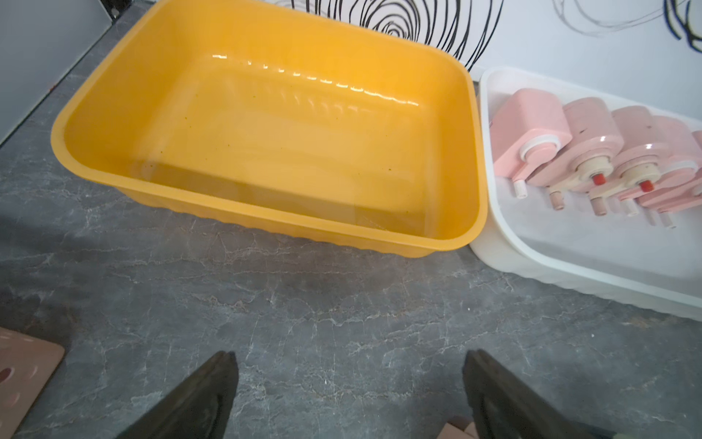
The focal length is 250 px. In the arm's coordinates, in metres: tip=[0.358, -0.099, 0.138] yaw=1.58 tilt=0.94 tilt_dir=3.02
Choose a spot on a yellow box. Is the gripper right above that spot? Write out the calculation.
Yellow box: pixel (257, 115)
Where the gripper would land: (321, 355)
Offset right in the image ≈ -0.093 m
Offset up in the image ≈ 0.247 m
Image right, in the arm's axes = (cos(yaw), sin(yaw)) = (cos(1.58), sin(1.58)) = (-0.009, 1.000)
Image up, in the arm's axes = (-sin(yaw), cos(yaw)) = (-1.000, -0.009)
Move = offset right × image right + offset up × image up = -0.093 × (-0.009, 1.000) + 0.247 × (-1.000, -0.009) = (-0.246, -0.095) m
New position = tip + move = (0.358, -0.099) + (-0.246, -0.095) = (0.112, -0.194) m
Length of the move = √((-0.246)² + (-0.095)²) = 0.264 m
Lined up (within 0.02 m)? 0.264 ≥ 0.02, so no
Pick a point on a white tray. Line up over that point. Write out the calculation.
White tray: pixel (615, 256)
Where the gripper would land: (321, 355)
Offset right in the image ≈ 0.350 m
Offset up in the image ≈ 0.099 m
Image right, in the arm's axes = (cos(yaw), sin(yaw)) = (cos(1.58), sin(1.58)) = (-0.009, 1.000)
Image up, in the arm's axes = (-sin(yaw), cos(yaw)) = (-1.000, -0.009)
Move = offset right × image right + offset up × image up = 0.350 × (-0.009, 1.000) + 0.099 × (-1.000, -0.009) = (-0.102, 0.349) m
New position = tip + move = (0.358, -0.099) + (-0.102, 0.349) = (0.256, 0.250) m
Length of the move = √((-0.102)² + 0.349²) = 0.364 m
Lined up already (within 0.02 m)? 0.364 ≥ 0.02, so no
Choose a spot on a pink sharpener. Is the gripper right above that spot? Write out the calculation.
Pink sharpener: pixel (530, 131)
Where the gripper would land: (321, 355)
Offset right in the image ≈ 0.202 m
Offset up in the image ≈ 0.195 m
Image right, in the arm's axes = (cos(yaw), sin(yaw)) = (cos(1.58), sin(1.58)) = (-0.009, 1.000)
Image up, in the arm's axes = (-sin(yaw), cos(yaw)) = (-1.000, -0.009)
Move = offset right × image right + offset up × image up = 0.202 × (-0.009, 1.000) + 0.195 × (-1.000, -0.009) = (-0.197, 0.200) m
New position = tip + move = (0.358, -0.099) + (-0.197, 0.200) = (0.161, 0.101) m
Length of the move = √((-0.197)² + 0.200²) = 0.281 m
Lined up (within 0.02 m)? 0.281 ≥ 0.02, so no
